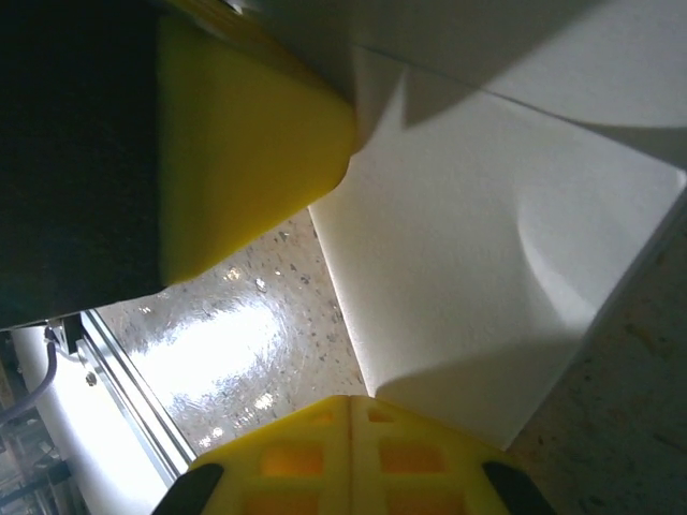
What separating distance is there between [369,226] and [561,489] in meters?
0.059

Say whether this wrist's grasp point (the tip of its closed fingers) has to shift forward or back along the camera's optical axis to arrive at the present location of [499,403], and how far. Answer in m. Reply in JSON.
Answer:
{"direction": "back", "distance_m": 0.017}

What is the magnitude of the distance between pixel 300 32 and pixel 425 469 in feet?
0.282

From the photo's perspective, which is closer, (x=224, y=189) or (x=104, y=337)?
(x=224, y=189)

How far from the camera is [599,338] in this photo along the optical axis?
0.202 ft

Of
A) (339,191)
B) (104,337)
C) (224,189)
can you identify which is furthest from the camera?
(104,337)

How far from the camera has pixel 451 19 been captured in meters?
0.063

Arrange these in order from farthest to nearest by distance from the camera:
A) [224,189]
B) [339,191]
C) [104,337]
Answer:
[104,337]
[339,191]
[224,189]

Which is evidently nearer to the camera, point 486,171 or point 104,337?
point 486,171

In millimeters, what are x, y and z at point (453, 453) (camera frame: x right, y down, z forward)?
(17, 31, 67)

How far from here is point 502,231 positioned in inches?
2.63

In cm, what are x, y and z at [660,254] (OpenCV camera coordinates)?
(4.1, -0.1, 5.4)

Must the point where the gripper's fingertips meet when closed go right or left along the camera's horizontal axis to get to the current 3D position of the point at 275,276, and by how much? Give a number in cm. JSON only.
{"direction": "left", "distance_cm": 2.0}

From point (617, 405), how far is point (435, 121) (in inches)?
2.06

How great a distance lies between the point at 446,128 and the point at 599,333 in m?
0.039

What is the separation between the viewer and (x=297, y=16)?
0.273ft

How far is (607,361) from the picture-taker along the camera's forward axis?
0.062 metres

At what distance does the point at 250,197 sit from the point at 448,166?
1.29 inches

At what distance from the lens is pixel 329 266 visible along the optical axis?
0.097 m

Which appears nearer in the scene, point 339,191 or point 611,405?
point 611,405

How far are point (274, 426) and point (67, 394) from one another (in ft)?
1.571

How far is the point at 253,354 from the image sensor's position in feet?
0.448

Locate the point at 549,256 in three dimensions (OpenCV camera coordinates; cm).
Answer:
(3.1, -0.1, 6.3)

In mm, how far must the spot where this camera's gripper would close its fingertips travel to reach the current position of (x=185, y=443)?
158

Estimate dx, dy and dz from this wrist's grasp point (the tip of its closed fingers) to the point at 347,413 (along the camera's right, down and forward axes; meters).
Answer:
(-0.001, -0.006, -0.013)

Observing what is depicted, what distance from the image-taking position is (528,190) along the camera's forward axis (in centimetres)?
6.2

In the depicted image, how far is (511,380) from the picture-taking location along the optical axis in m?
0.073
